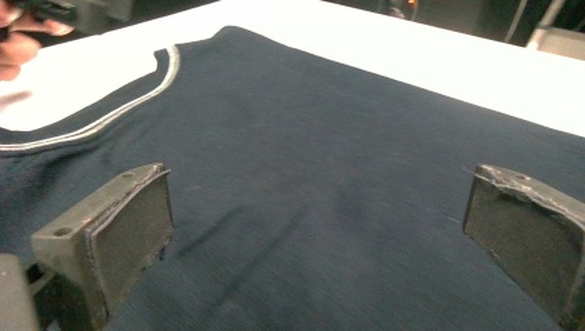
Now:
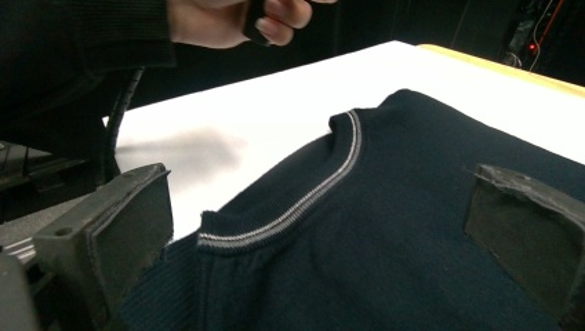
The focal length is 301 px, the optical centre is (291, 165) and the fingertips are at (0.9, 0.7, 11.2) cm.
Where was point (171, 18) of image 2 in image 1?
out of view
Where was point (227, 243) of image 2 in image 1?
[8, 148]
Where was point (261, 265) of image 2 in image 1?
[44, 161]
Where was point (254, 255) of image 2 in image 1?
[38, 155]
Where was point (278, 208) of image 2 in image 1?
[77, 124]
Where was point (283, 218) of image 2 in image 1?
[82, 130]
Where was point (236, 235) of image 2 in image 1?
[22, 143]
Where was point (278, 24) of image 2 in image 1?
out of view
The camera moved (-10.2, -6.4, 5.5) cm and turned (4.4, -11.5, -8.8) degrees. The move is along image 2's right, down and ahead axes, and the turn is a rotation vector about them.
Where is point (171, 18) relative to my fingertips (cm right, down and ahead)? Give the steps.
Match in image 1: out of view, so can't triangulate
Depth ≈ 18.9 cm
Right of the camera = (x - centre x) · depth / focal length = (171 - 291) · 18.9 / 301 = -7.5 cm
Down from the camera = (y - centre y) · depth / focal length = (18 - 165) · 18.9 / 301 = -9.2 cm
From the fingertips = (right, down, depth) - fingertips = (-7.5, -9.2, 18.9) - (0.9, 0.7, 11.2) = (-8.4, -9.9, 7.7) cm
Between the fingers? no
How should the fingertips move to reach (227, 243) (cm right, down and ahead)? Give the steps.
Match in image 1: (8, 148)
Lens distortion: small
Without the rotation = (8, 148) rotated by (-4.4, 11.5, 8.8) degrees = (109, 139)
Disparity in x = 109 - 227 = -118 px
Pixels from centre = 109 - 291 = -182 px
Depth = (focal length · move right - pixels from centre · move ahead) / disparity = (301 · (-10.2) - (-182) · 5.5) / (-118) = (-3070.2 - (-1001)) / (-118) = -2069.2 / (-118) = 17.5 cm
Right of the camera = (x - centre x) · depth / focal length = (227 - 291) · 17.5 / 301 = -3.7 cm
Down from the camera = (y - centre y) · depth / focal length = (243 - 165) · 17.5 / 301 = 4.5 cm
From the fingertips = (right, down, depth) - fingertips = (-3.7, 4.5, 17.5) - (0.9, 0.7, 11.2) = (-4.6, 3.8, 6.3) cm
Between the fingers? no
